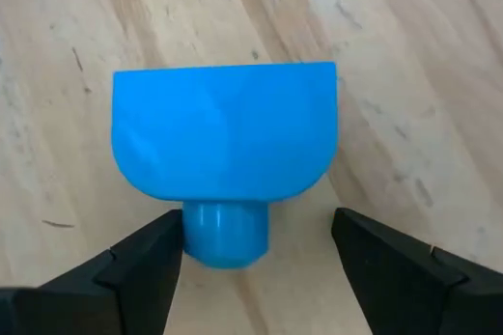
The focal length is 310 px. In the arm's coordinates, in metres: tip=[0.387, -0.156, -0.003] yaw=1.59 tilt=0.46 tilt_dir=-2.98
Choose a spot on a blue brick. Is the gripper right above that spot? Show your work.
Blue brick: pixel (226, 132)
Spot straight below the gripper: (258, 219)
Offset right in the picture ≈ -0.009 m
Offset up in the picture ≈ 0.025 m
Picture right, in the arm's axes = (cos(yaw), sin(yaw)) = (cos(1.59), sin(1.59)) = (-0.019, 1.000)
Picture up, in the arm's axes = (-sin(yaw), cos(yaw)) = (-1.000, -0.019)
Move = offset right × picture right + offset up × picture up = -0.009 × (-0.019, 1.000) + 0.025 × (-1.000, -0.019) = (-0.025, -0.009) m
Goal = tip + move = (0.387, -0.156) + (-0.025, -0.009) = (0.362, -0.165) m
Length of the move = √((-0.025)² + (-0.009)²) = 0.027 m
Lined up (within 0.02 m)? 0.027 ≥ 0.02, so no
